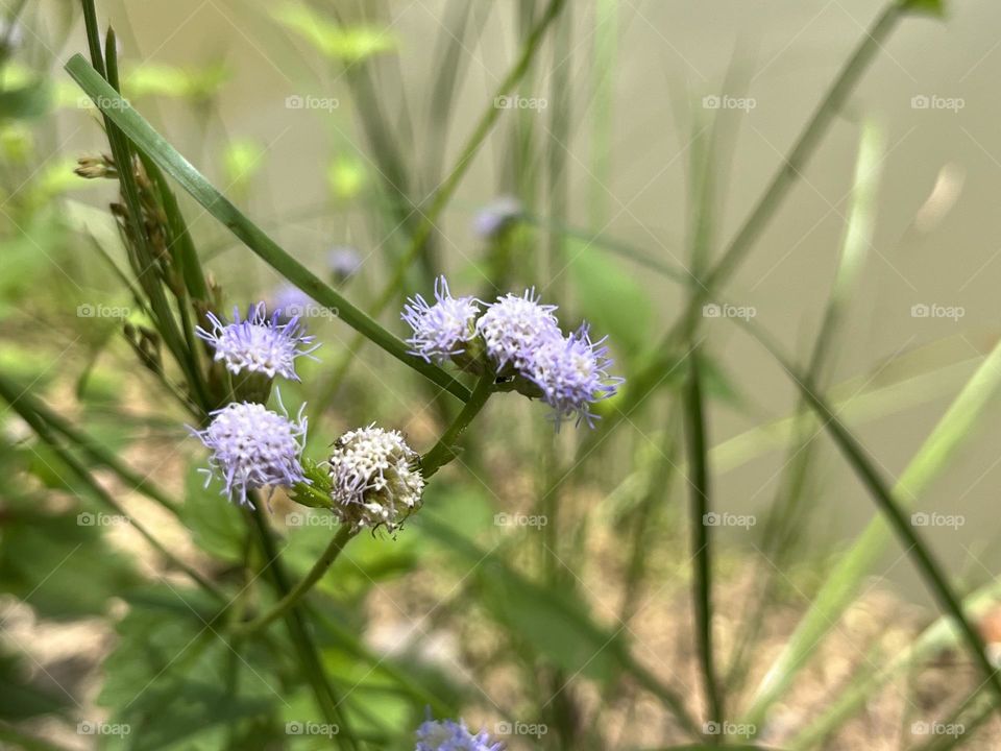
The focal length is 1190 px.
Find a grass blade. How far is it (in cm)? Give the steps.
Location: (244, 223)
Endpoints: (66, 67), (466, 398)
Size in pixels = √((466 − 66)² + (398 − 67)²) = 519 px
Real size ≈ 4.0 cm
Distance = focal length × real size ÷ size in pixels = 1190 × 4.0 ÷ 519 = 9.2 cm
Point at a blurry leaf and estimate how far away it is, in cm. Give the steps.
Location: (536, 610)
Endpoints: (417, 518), (611, 669)
Size in pixels = √((611 − 417)² + (669 − 518)²) = 246 px
Real size ≈ 2.9 cm
Distance = focal length × real size ÷ size in pixels = 1190 × 2.9 ÷ 246 = 14.0 cm
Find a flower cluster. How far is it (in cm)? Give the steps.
Location: (516, 347)
Endpoints: (408, 304), (616, 389)
Size in pixels = √((616 − 408)² + (389 − 304)²) = 225 px
Real size ≈ 1.8 cm
Distance = focal length × real size ÷ size in pixels = 1190 × 1.8 ÷ 225 = 9.5 cm
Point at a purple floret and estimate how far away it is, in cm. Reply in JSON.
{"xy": [259, 342], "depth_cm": 9.5}
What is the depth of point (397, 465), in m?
0.09
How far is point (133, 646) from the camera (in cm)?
11.8
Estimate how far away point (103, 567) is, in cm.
15.4
